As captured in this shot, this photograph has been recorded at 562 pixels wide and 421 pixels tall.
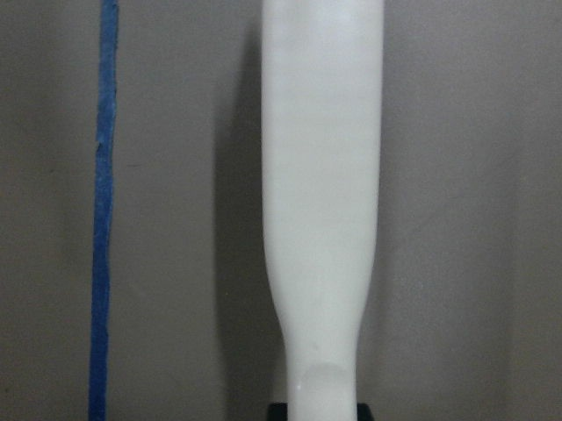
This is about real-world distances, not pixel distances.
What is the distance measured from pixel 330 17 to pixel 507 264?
0.171 metres

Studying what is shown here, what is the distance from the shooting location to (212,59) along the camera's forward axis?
0.213 meters

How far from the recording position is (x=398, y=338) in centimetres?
22.4

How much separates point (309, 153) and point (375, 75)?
3.3cm

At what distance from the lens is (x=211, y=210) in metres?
0.219

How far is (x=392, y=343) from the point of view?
0.224 metres

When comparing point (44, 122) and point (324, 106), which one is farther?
point (44, 122)

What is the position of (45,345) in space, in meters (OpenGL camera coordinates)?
(-0.131, -0.075, -0.224)

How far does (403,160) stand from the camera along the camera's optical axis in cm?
21.7

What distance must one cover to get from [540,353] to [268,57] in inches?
8.55

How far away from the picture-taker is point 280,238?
5.03 inches

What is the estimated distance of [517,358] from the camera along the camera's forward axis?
224 mm

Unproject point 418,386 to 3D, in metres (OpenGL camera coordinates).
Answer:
(0.076, -0.099, -0.225)

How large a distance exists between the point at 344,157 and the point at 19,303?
20.2 centimetres

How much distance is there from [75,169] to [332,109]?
0.158 metres

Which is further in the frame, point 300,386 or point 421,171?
point 421,171

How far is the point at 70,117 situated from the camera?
21.5 centimetres

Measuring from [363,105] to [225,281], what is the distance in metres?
0.133

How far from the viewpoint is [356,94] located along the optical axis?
0.123 m

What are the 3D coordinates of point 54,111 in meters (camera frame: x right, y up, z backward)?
(-0.121, 0.052, -0.215)

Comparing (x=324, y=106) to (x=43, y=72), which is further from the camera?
(x=43, y=72)
